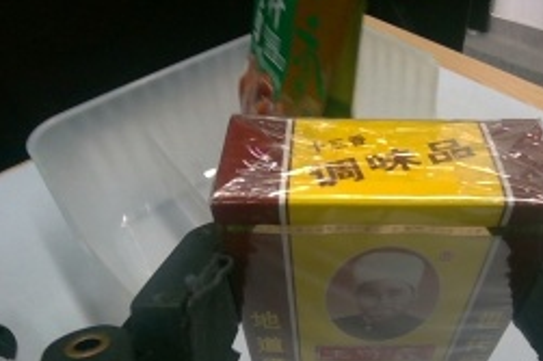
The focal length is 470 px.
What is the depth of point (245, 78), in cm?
32.6
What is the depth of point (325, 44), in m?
0.209
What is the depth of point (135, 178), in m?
0.340
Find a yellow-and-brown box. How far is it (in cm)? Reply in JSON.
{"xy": [390, 219], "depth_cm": 6.9}
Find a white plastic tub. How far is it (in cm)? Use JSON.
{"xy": [126, 152], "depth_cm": 32.8}
